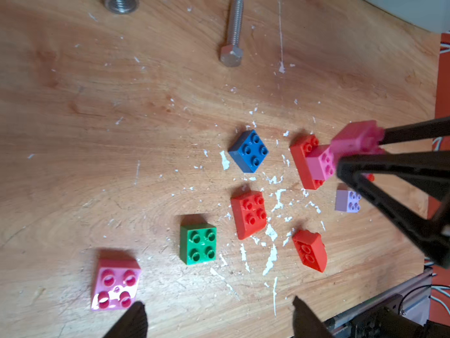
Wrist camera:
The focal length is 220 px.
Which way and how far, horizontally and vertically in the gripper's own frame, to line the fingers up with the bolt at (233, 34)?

right 1.8 cm and up 11.9 cm

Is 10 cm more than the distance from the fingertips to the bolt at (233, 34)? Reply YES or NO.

NO

